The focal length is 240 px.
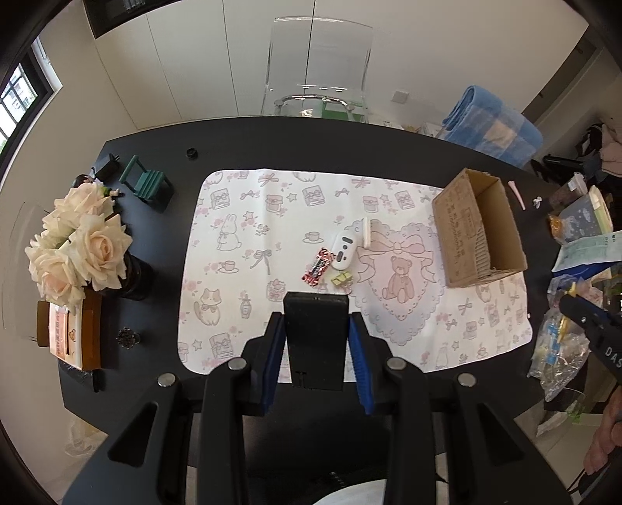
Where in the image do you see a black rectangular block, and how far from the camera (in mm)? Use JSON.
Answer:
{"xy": [315, 341], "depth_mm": 123}

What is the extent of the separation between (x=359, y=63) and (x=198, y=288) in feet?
4.088

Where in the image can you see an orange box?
[72,334]

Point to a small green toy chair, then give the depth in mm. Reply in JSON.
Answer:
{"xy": [147, 183], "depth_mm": 381}

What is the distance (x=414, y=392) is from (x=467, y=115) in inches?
36.03

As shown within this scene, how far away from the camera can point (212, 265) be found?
391 millimetres

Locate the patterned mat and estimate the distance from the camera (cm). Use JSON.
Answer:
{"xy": [272, 217], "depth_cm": 42.6}

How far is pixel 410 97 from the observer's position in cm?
110.9

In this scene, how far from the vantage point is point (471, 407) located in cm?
5.0

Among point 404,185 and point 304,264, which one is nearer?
point 304,264

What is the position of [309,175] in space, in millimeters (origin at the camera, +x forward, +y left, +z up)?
(461, 14, 164)

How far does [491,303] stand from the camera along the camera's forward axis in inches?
16.62

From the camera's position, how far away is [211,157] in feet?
1.495

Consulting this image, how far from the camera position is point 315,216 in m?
0.436

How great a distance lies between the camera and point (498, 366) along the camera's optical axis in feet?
1.251

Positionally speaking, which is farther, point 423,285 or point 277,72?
point 277,72

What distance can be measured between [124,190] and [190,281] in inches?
12.13

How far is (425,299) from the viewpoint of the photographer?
410mm

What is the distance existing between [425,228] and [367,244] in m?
0.143

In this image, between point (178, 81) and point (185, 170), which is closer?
point (185, 170)

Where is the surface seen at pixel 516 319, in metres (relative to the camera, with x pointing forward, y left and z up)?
(0.418, -0.488, -0.152)
